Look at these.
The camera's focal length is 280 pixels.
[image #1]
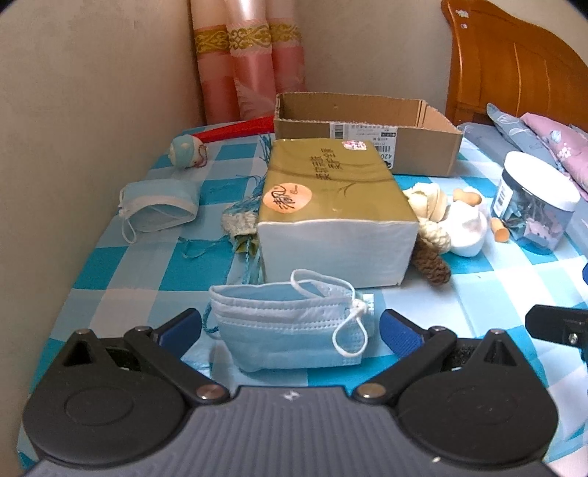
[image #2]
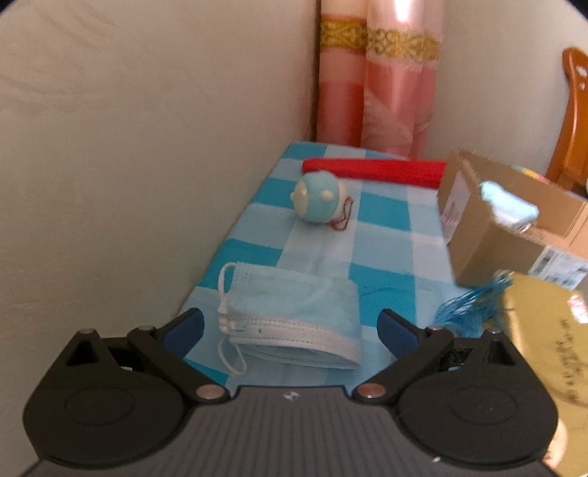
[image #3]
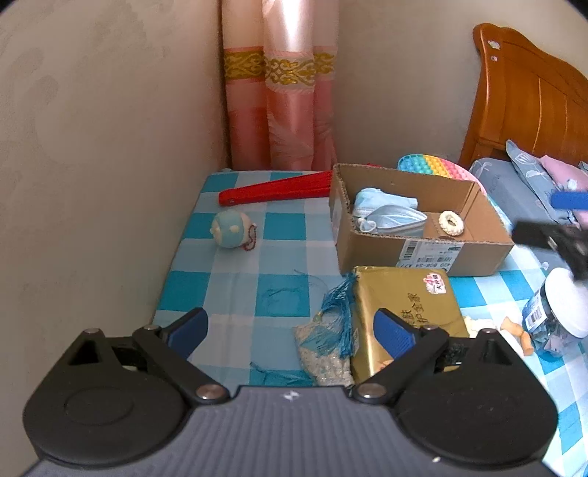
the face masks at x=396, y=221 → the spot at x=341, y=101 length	89.1 centimeters
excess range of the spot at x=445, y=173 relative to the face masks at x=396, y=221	19.7 centimeters
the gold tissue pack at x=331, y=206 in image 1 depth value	15.6 centimeters
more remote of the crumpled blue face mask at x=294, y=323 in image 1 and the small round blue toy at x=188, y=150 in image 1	the small round blue toy
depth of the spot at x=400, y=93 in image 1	101.7 centimeters
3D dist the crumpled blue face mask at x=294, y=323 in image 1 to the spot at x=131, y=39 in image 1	42.5 centimeters
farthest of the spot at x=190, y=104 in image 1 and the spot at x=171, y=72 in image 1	the spot at x=190, y=104 in image 1
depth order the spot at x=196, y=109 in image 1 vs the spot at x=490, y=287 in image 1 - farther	the spot at x=196, y=109 in image 1
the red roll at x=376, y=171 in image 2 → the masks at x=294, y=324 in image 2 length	24.0 centimeters
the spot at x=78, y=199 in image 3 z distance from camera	14.5 centimeters
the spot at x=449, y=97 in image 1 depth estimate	90.1 centimeters
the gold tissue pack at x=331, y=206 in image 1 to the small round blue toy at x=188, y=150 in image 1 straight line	24.9 centimeters
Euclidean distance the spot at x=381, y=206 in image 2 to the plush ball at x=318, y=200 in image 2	9.1 centimeters
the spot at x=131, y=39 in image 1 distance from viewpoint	25.5 centimeters
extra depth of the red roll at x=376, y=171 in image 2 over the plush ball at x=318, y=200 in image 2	8.8 centimeters
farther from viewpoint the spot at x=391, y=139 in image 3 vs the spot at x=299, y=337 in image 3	the spot at x=391, y=139 in image 3
